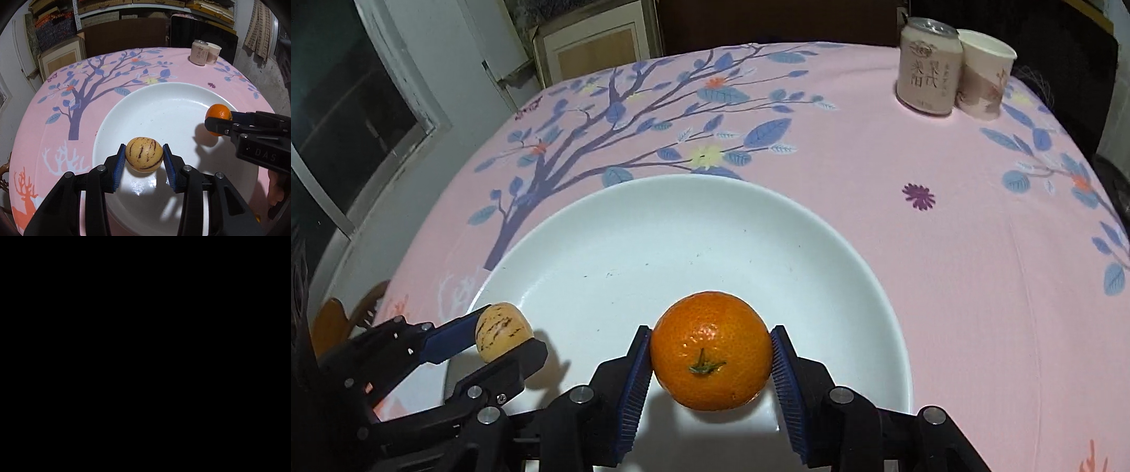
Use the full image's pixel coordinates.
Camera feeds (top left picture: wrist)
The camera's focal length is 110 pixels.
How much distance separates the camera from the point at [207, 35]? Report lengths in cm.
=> 82.6 cm or so.
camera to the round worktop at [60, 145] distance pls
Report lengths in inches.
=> Maybe 6.2 in.
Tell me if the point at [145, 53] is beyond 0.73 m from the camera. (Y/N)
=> N
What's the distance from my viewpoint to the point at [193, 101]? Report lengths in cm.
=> 20.2 cm.
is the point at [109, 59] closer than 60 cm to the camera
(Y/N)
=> Y
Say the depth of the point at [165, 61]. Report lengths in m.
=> 0.342 m from the camera.
